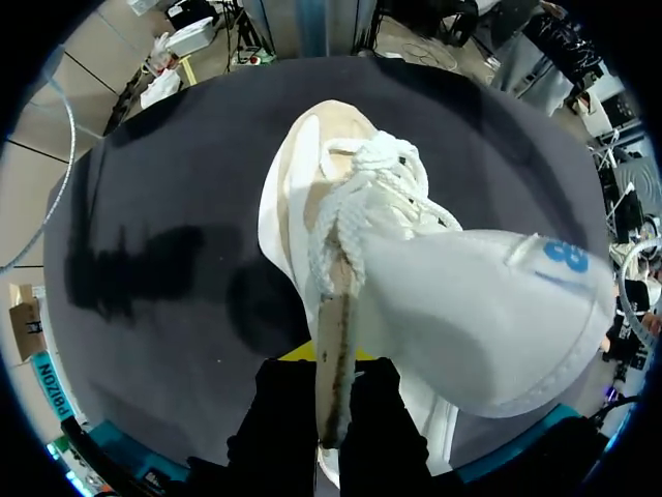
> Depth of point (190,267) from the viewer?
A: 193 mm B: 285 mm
A
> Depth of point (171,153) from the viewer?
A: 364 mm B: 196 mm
B
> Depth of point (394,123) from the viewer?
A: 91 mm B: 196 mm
B
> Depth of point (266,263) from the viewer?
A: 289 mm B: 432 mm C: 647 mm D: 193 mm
D
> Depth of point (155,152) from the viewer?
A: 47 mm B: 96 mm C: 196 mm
C
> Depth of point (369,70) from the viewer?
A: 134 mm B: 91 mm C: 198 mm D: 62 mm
C
